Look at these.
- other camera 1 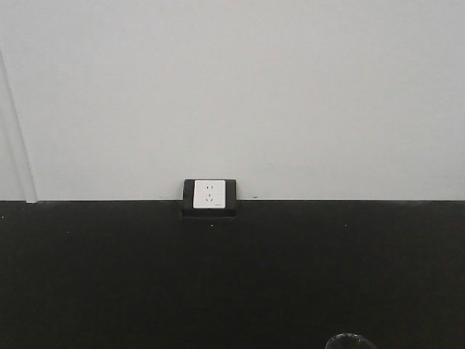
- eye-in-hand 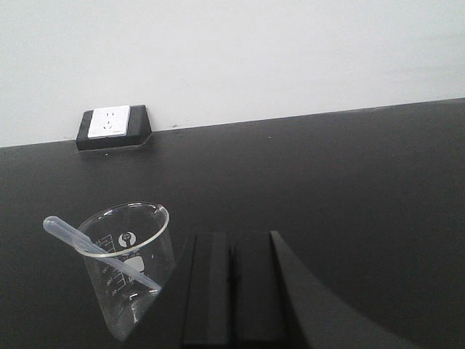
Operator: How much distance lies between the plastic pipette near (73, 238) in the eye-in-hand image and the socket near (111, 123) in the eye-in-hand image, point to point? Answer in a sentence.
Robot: Taking depth into account, the plastic pipette near (73, 238) in the eye-in-hand image and the socket near (111, 123) in the eye-in-hand image are 56.8 centimetres apart.
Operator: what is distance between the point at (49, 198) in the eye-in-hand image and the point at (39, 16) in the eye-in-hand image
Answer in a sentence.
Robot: The distance of the point at (49, 198) in the eye-in-hand image from the point at (39, 16) in the eye-in-hand image is about 41.8 centimetres.
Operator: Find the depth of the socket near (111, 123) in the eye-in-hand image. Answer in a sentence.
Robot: From the lens, the socket near (111, 123) in the eye-in-hand image is about 79.3 centimetres away.
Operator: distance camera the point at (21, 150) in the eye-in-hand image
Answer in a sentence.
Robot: Measured from the camera, the point at (21, 150) in the eye-in-hand image is 84.2 centimetres away.
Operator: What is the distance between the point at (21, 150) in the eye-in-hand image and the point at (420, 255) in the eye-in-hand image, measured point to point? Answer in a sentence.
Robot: The Euclidean distance from the point at (21, 150) in the eye-in-hand image to the point at (420, 255) in the eye-in-hand image measures 84.0 centimetres.
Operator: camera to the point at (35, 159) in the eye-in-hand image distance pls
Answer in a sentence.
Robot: The point at (35, 159) in the eye-in-hand image appears at a camera distance of 77.9 centimetres.
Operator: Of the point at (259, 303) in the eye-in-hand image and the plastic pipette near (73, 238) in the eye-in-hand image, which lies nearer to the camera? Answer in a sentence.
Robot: Out of the point at (259, 303) in the eye-in-hand image and the plastic pipette near (73, 238) in the eye-in-hand image, closest to the camera is the point at (259, 303) in the eye-in-hand image.
